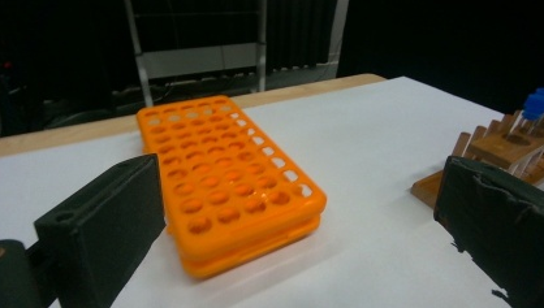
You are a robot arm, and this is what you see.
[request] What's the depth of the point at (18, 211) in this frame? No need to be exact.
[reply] about 11 in
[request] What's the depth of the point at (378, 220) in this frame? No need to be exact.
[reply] about 11 in
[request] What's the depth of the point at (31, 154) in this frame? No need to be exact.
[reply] about 14 in
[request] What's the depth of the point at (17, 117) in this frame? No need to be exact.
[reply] about 48 in
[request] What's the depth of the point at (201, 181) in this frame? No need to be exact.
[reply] about 10 in
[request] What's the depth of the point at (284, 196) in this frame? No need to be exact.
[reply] about 9 in
